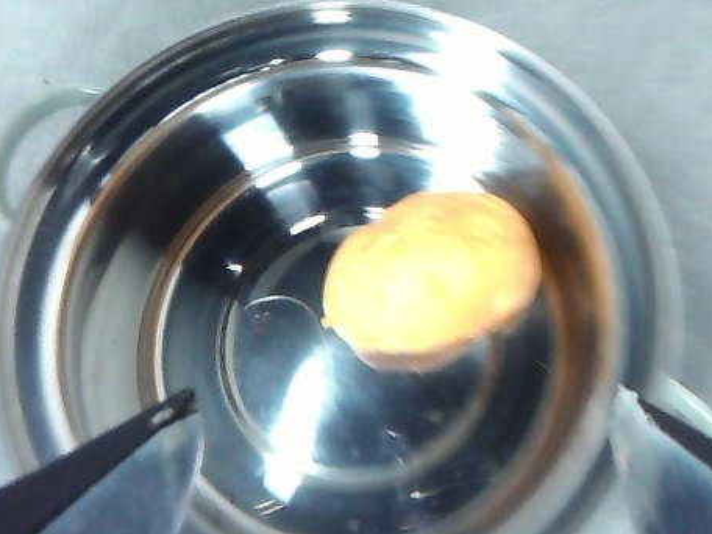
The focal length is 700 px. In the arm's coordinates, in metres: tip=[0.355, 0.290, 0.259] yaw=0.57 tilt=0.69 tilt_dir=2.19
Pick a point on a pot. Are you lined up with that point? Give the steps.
Pot: at (46, 291)
Spot straight below the gripper: (418, 465)
Error right in the image ≈ -0.134 m
Error up in the image ≈ 0.055 m
Image right, in the arm's axes = (cos(yaw), sin(yaw)) = (cos(0.57), sin(0.57)) = (0.842, 0.540)
Image up, in the arm's axes = (-sin(yaw), cos(yaw)) = (-0.540, 0.842)
Move = error right × image right + error up × image up = -0.134 × (0.842, 0.540) + 0.055 × (-0.540, 0.842) = (-0.143, -0.026) m
Goal = tip + move = (0.355, 0.290) + (-0.143, -0.026) = (0.212, 0.264) m
Distance to move = √((-0.143)² + (-0.026)²) = 0.145 m
Lined up (within 0.02 m)? 0.145 ≥ 0.02, so no
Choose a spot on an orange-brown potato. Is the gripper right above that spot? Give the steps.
Orange-brown potato: at (430, 278)
Spot straight below the gripper: (418, 465)
Error right in the image ≈ 0.005 m
Error up in the image ≈ 0.065 m
Image right, in the arm's axes = (cos(yaw), sin(yaw)) = (cos(0.57), sin(0.57)) = (0.842, 0.540)
Image up, in the arm's axes = (-sin(yaw), cos(yaw)) = (-0.540, 0.842)
Move = error right × image right + error up × image up = 0.005 × (0.842, 0.540) + 0.065 × (-0.540, 0.842) = (-0.031, 0.057) m
Goal = tip + move = (0.355, 0.290) + (-0.031, 0.057) = (0.324, 0.347) m
Distance to move = √((-0.031)² + 0.057²) = 0.065 m
Lined up (within 0.02 m)? 0.065 ≥ 0.02, so no
